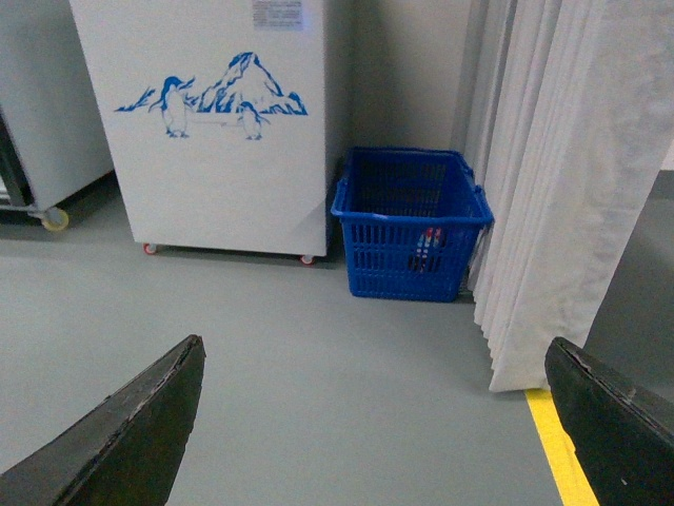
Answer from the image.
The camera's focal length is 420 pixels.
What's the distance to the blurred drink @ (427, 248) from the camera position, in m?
Estimated at 0.883 meters.
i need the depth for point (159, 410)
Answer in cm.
The depth is 7.9 centimeters.
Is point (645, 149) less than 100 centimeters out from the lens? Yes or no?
yes
